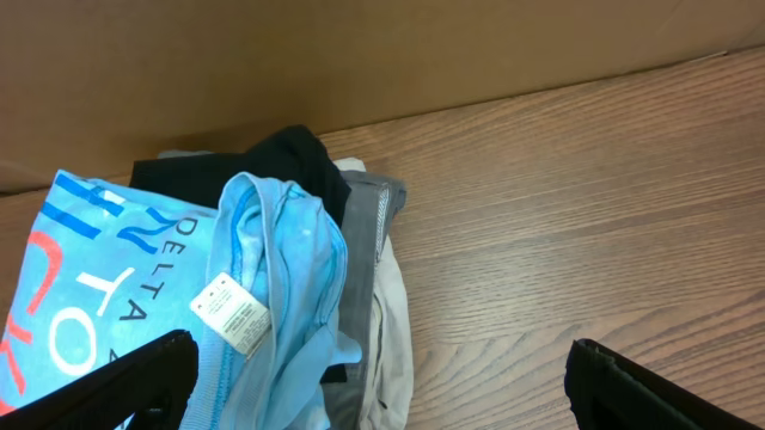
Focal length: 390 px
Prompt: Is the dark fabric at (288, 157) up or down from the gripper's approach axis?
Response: Down.

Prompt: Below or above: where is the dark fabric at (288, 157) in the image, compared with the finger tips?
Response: Above.

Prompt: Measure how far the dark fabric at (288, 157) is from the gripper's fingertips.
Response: 23.6 centimetres.

